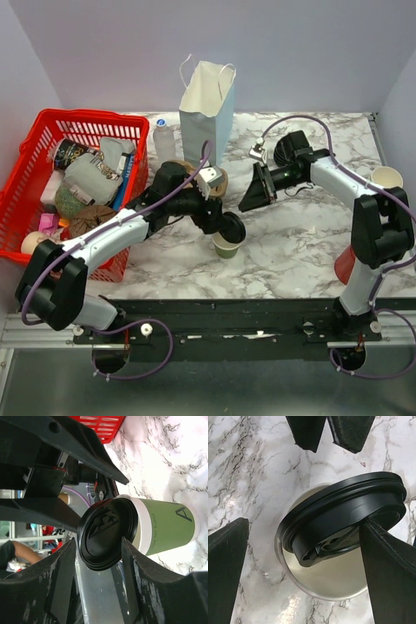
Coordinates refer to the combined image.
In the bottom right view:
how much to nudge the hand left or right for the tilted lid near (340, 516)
Something like 2.1 cm to the right.
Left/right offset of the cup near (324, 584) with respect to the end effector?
Just about 1.5 cm to the right.
